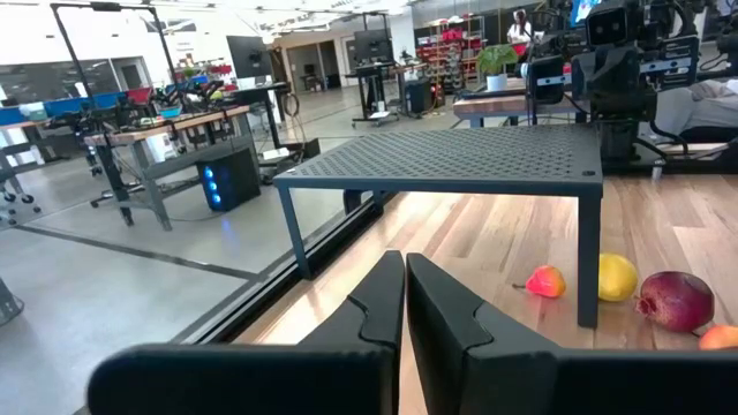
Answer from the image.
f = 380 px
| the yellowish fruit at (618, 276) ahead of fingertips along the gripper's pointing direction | 20.7 cm |
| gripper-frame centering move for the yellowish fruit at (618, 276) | right: 21.9 cm, then down: 11.9 cm |
